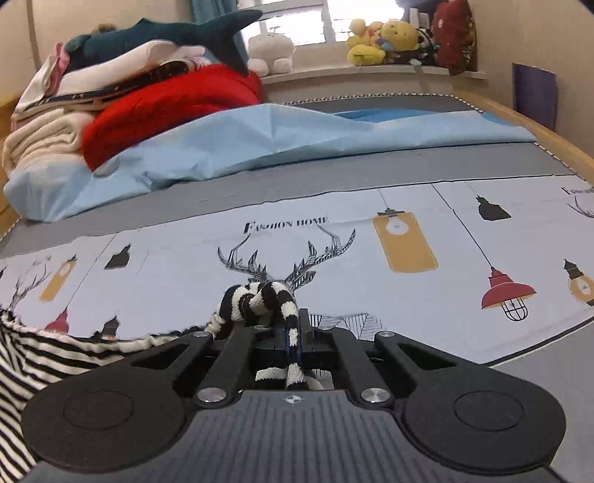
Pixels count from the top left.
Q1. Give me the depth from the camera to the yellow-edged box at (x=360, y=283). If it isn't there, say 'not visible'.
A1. not visible

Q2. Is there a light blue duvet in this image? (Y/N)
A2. Y

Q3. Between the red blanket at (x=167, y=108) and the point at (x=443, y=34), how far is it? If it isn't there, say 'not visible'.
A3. 1175 mm

